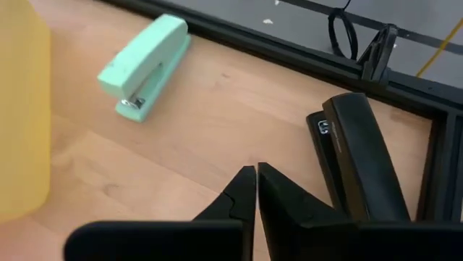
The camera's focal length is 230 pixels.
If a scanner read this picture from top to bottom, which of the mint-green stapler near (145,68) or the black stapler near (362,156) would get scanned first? The mint-green stapler
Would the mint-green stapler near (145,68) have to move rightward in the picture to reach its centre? Yes
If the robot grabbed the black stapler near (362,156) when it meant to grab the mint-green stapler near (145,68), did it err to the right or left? Right
